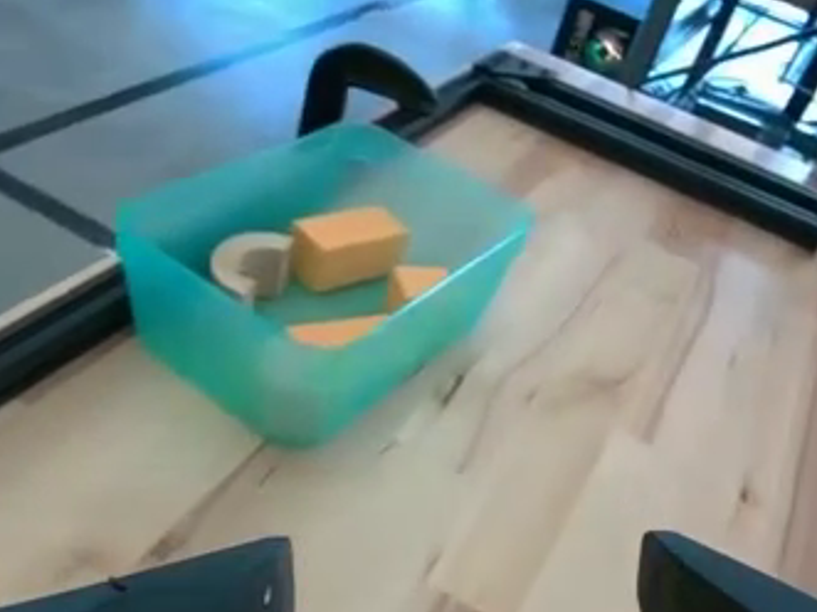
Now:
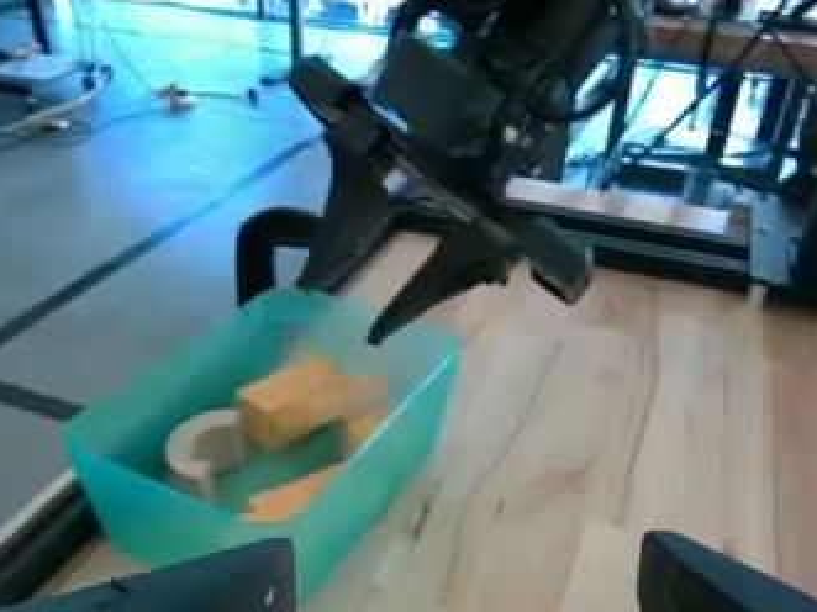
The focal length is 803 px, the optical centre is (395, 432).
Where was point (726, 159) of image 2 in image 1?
[802, 125]
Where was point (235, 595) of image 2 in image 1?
on the gripper
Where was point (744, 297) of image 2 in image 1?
[811, 254]
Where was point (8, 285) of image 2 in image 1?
[44, 79]
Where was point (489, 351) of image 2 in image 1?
[549, 244]
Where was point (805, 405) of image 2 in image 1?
out of view
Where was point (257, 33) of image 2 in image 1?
out of view
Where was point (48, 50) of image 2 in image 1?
out of view
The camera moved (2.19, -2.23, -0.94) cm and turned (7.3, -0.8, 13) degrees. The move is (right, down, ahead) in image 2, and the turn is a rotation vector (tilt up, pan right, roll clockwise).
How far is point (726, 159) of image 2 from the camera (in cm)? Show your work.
In image 1: (802, 125)
Lens distortion: small
With the camera's turn undone = (802, 125) rotated by (-7.3, 0.8, -13) degrees = (732, 155)
Parallax in x = 732 − 726 = 6 px, too small to triangulate
Depth by eye ≈ 310.0 cm
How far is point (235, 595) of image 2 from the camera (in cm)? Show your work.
In image 1: it moves with the camera, so can't triangulate
Depth by eye ≈ 8.5 cm
